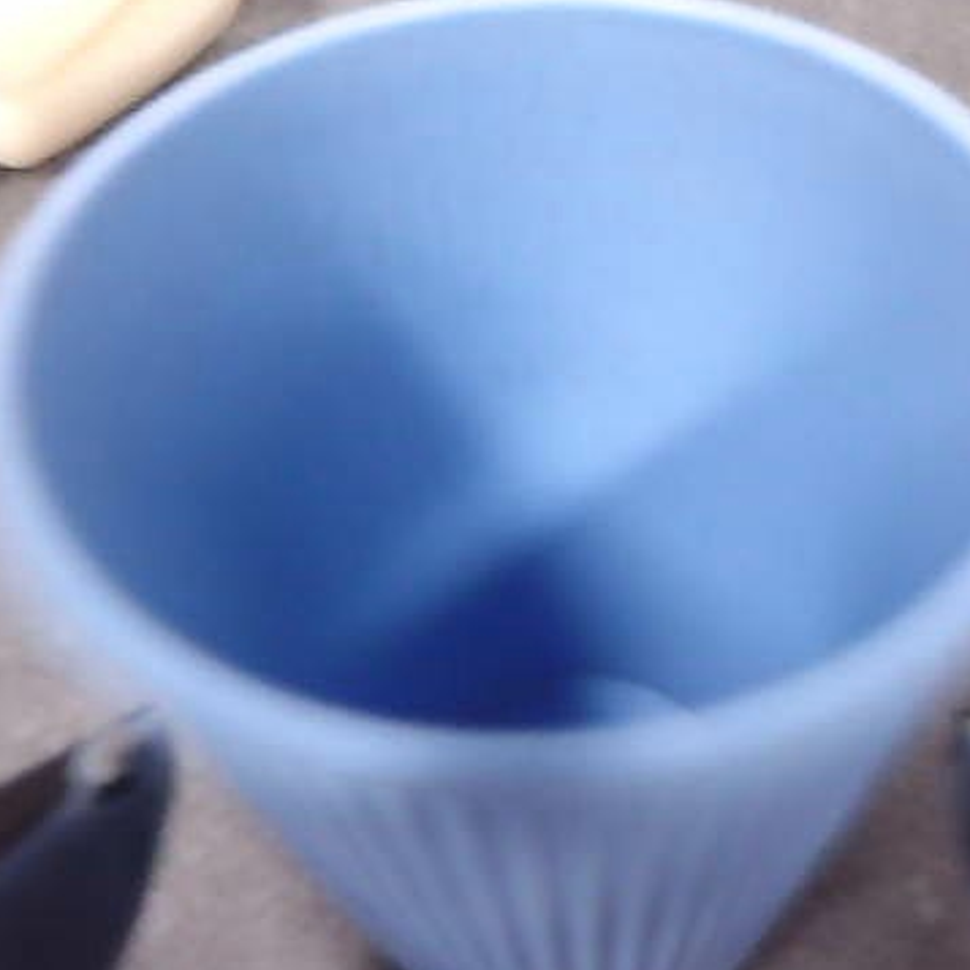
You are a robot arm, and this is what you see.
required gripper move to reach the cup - left 0.1 inches, then up 1.2 inches, then forward 1.1 inches
